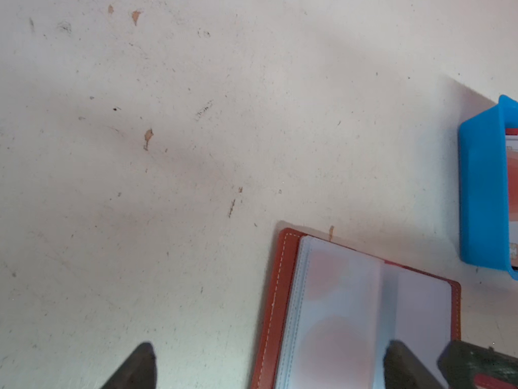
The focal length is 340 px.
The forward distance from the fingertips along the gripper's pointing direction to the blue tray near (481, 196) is 16 centimeters.
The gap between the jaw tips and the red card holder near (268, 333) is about 9 centimeters.
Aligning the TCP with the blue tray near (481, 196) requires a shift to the right.
